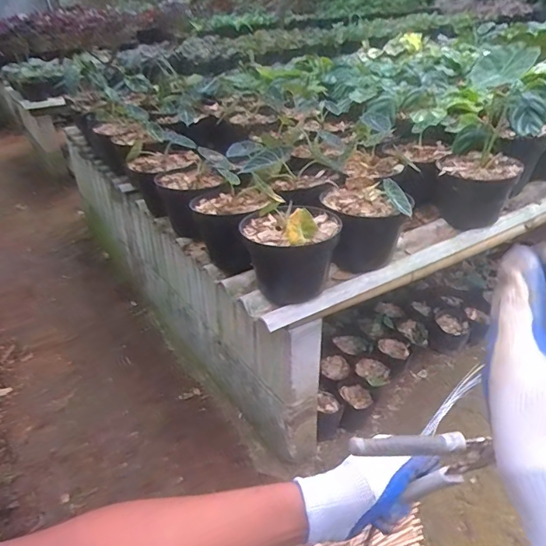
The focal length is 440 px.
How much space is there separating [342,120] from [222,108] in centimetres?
40.8

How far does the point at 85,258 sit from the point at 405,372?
129.1 centimetres

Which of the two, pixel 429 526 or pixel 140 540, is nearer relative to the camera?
pixel 140 540

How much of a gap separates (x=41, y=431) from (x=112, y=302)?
55.2cm

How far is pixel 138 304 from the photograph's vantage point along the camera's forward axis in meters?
1.53

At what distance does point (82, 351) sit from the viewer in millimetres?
1334

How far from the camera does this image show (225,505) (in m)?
0.41

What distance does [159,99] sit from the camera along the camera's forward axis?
153.8 centimetres

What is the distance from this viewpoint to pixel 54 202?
2236mm

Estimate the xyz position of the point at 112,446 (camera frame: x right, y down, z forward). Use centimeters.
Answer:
(-38.0, 41.2, 104.9)

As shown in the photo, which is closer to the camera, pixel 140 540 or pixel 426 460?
pixel 140 540

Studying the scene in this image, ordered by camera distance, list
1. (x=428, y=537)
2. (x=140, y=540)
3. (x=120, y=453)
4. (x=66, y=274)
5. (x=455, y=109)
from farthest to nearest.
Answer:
1. (x=66, y=274)
2. (x=455, y=109)
3. (x=120, y=453)
4. (x=428, y=537)
5. (x=140, y=540)

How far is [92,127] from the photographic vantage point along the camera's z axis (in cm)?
136.6

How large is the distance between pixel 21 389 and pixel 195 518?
3.361ft

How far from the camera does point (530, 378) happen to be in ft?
0.58

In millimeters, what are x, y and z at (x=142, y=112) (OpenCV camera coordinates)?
(-403, -497, 1372)

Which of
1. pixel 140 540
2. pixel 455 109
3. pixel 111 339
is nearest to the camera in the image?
pixel 140 540

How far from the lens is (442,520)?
89.5cm

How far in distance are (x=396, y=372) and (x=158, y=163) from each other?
832mm

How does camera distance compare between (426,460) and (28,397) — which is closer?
(426,460)

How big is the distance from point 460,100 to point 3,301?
63.42 inches

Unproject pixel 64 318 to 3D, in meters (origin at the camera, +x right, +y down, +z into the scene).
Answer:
(-0.697, 0.153, 1.486)

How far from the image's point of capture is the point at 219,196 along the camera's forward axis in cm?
93.5
